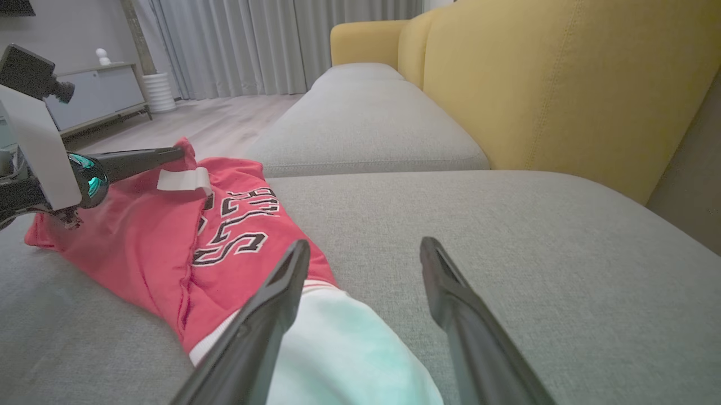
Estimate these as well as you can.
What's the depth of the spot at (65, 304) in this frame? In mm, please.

205

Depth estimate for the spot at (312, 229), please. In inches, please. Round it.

11

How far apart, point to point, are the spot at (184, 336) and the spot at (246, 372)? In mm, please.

126

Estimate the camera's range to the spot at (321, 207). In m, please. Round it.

0.31

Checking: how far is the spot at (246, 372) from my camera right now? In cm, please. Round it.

6

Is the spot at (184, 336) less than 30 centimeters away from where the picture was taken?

Yep

